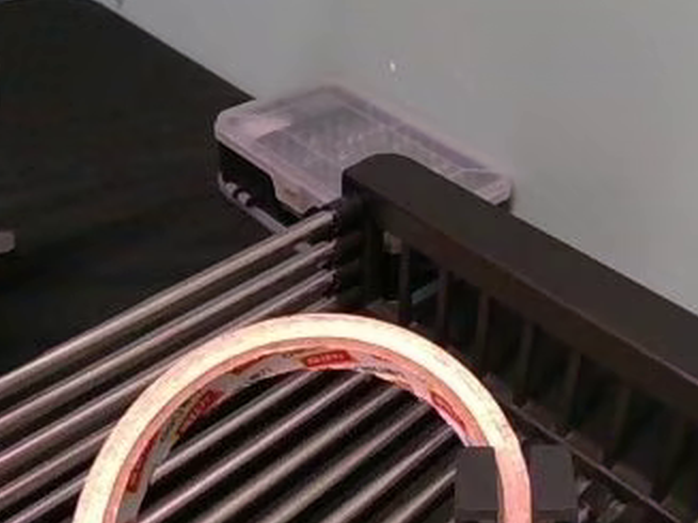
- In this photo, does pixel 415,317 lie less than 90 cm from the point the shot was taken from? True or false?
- true
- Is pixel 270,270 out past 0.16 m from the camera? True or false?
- true
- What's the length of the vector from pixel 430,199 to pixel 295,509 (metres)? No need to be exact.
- roughly 0.13 m
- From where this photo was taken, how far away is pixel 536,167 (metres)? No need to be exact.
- roughly 0.43 m
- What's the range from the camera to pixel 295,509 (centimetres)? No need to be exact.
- roughly 33 cm
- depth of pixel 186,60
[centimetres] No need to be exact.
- roughly 68 cm
